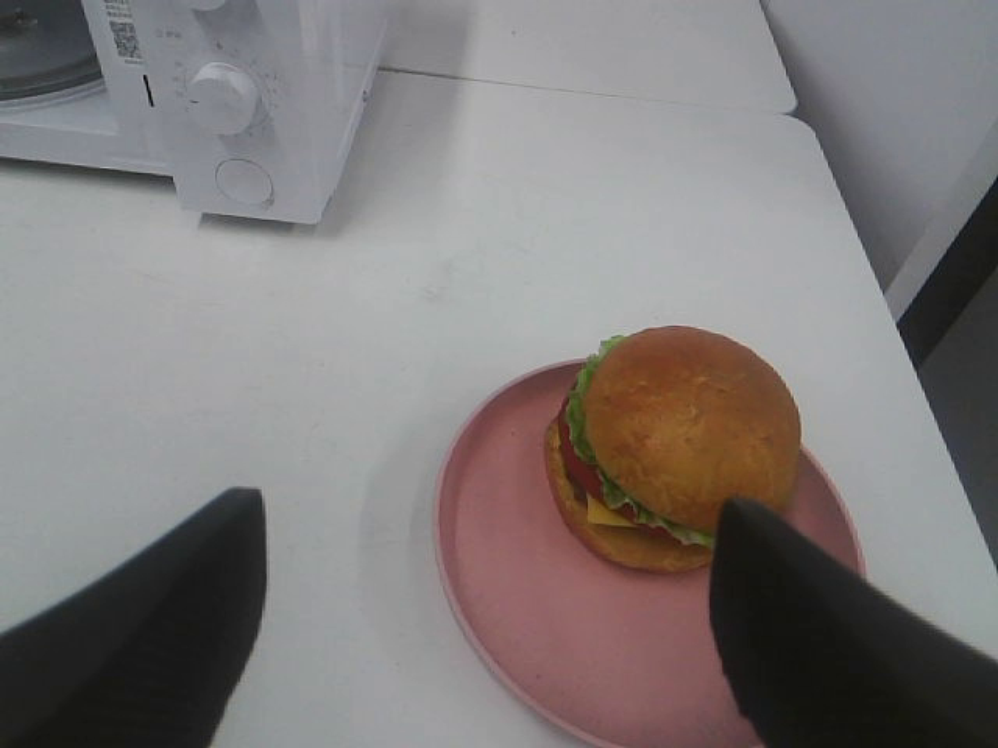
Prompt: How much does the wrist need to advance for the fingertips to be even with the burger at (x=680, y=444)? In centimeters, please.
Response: 18.7 centimeters

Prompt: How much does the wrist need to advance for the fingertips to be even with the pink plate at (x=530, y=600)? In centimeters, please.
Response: 19.2 centimeters

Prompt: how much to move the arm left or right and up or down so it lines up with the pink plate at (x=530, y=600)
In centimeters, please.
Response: 1.8 centimeters to the right, 16.6 centimeters down

